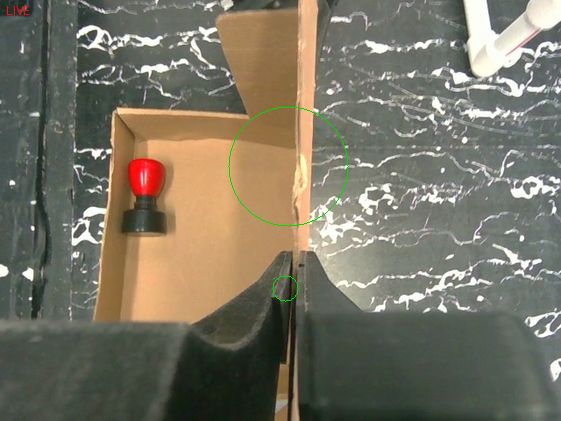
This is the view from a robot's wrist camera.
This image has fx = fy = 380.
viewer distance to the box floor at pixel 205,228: 42 centimetres
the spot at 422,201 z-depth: 43 centimetres
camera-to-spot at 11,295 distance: 41 centimetres
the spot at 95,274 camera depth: 41 centimetres
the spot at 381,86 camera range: 45 centimetres
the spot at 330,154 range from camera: 44 centimetres
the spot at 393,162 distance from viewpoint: 44 centimetres
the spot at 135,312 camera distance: 40 centimetres
